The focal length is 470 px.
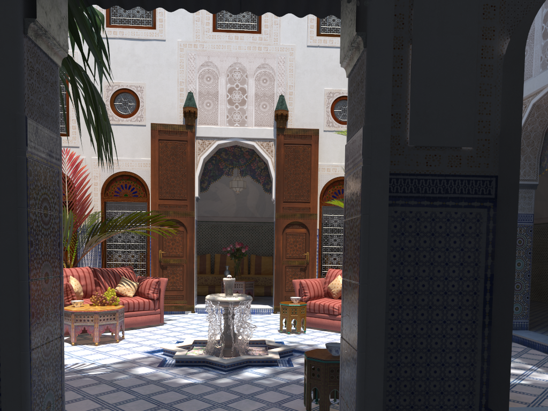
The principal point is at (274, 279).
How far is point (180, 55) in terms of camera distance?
620 centimetres

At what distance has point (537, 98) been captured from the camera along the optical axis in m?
4.35

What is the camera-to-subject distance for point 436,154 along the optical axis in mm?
1831

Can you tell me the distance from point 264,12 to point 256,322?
377 centimetres

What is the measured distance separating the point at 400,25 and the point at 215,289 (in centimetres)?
652

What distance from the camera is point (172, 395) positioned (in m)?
2.84

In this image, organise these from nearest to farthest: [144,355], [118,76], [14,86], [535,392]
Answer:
[14,86]
[535,392]
[144,355]
[118,76]

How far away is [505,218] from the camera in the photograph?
179cm

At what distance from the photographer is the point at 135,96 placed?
6.21 meters

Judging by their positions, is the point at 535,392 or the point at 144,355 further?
the point at 144,355

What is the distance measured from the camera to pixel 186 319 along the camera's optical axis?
232 inches

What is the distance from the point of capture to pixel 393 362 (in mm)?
1873

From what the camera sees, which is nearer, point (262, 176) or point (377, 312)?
point (377, 312)

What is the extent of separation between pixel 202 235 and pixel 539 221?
231 inches

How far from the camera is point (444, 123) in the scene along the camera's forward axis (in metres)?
1.82

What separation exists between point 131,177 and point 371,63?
5308mm

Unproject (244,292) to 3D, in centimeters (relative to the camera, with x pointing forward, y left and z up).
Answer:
(723, 45, -20)

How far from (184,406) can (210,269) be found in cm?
596

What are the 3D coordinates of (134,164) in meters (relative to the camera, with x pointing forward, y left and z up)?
(6.26, 1.87, 1.53)

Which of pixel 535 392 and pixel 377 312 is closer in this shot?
pixel 377 312

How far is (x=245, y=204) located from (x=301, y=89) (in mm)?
2763

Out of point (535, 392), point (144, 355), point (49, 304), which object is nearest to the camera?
point (49, 304)

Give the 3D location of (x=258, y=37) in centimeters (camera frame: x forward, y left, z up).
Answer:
(625, 21, 322)
